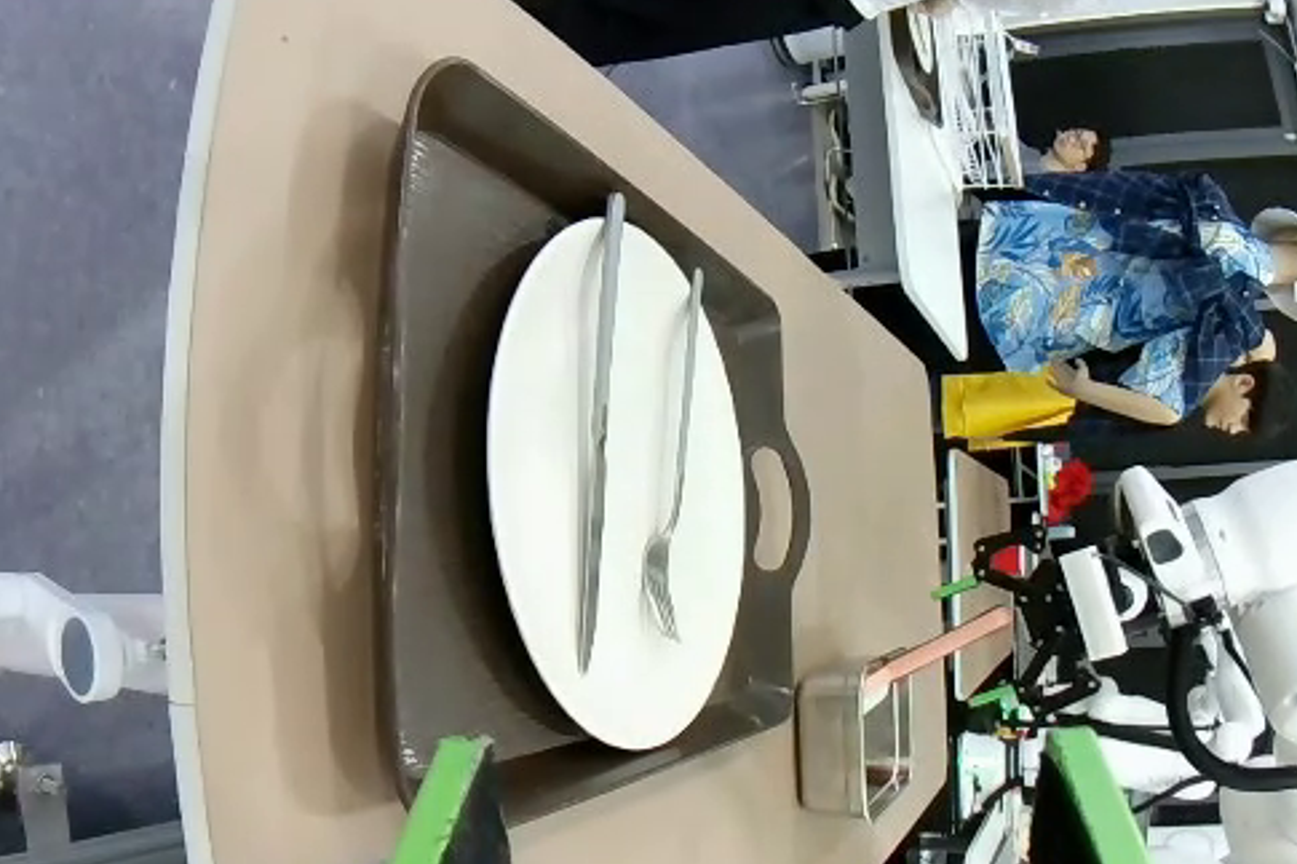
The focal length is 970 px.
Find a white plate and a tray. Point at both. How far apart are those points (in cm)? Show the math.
White plate: pixel (643, 688), depth ≈ 46.5 cm
Tray: pixel (488, 177), depth ≈ 39.6 cm
Gap across the image ≈ 24.0 cm
Depth gap = 46.5 - 39.6 = 6.9 cm
Distance = √(gap across the image² + depth gap²) = √(24.0² + 6.9²) = 25.0 cm
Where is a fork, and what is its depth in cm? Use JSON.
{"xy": [656, 568], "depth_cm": 49.5}
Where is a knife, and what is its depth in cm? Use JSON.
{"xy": [613, 207], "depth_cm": 44.0}
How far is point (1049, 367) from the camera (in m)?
2.076
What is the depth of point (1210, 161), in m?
4.407
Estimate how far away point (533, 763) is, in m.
0.397
